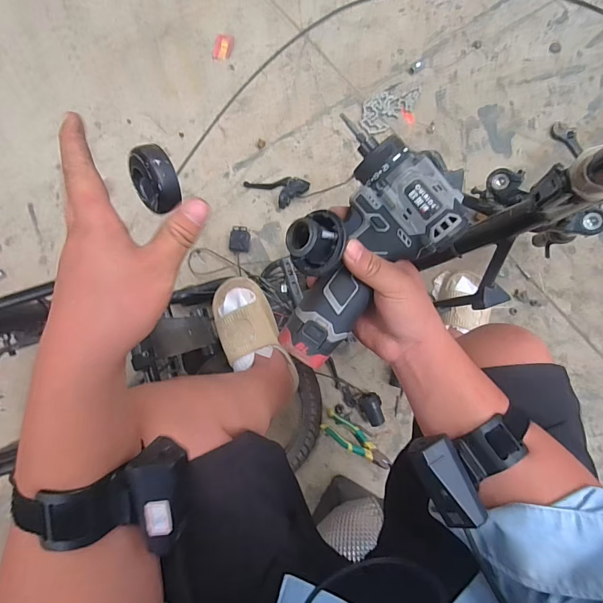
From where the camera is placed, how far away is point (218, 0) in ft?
3.416

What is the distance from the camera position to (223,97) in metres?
1.010

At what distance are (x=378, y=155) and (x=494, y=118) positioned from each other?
32.87 inches

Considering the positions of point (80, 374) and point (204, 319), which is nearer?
point (80, 374)

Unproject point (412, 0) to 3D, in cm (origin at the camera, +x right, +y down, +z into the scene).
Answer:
(29.5, -80.3, 99.5)

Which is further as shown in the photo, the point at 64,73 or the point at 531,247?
the point at 64,73

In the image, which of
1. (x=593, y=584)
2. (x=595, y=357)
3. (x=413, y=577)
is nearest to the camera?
(x=593, y=584)

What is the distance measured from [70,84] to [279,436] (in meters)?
1.120

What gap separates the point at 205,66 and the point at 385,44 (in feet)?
1.607

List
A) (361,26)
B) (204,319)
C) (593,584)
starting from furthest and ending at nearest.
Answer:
(361,26), (204,319), (593,584)

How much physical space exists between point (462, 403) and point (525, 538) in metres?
0.102

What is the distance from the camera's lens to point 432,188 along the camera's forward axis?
1.007 ft

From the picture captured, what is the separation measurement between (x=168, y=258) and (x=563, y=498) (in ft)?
1.111

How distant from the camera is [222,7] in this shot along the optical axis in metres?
1.039

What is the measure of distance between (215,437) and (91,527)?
0.488ft

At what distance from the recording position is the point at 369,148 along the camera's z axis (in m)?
0.322

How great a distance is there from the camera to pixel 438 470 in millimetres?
290

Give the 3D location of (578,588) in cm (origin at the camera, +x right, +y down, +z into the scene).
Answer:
(18.7, 19.3, 25.2)

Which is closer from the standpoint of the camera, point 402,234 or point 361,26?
point 402,234

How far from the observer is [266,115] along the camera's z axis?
3.250 feet

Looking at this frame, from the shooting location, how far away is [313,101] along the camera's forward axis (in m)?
0.985

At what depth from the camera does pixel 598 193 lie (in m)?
0.320

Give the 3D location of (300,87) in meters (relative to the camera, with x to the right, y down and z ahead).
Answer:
(-0.002, -0.569, 0.993)
